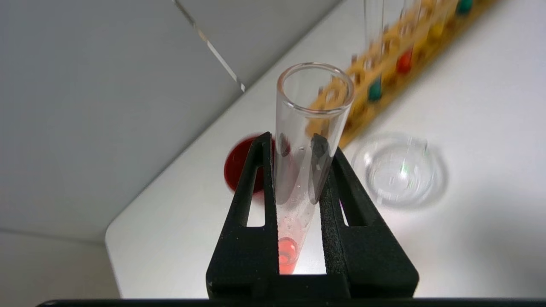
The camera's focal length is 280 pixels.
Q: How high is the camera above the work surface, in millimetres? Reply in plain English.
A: It's 364 mm up.
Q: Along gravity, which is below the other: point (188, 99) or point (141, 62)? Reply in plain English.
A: It's point (188, 99).
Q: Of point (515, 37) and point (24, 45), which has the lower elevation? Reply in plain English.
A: It's point (515, 37).
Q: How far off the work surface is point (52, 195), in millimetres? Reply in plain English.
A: Its height is 122 mm.
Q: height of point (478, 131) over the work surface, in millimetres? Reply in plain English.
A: It's 0 mm up.
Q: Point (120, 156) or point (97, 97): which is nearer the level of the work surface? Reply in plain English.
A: It's point (120, 156).
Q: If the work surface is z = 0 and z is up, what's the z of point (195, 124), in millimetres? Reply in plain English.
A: It's 23 mm up.
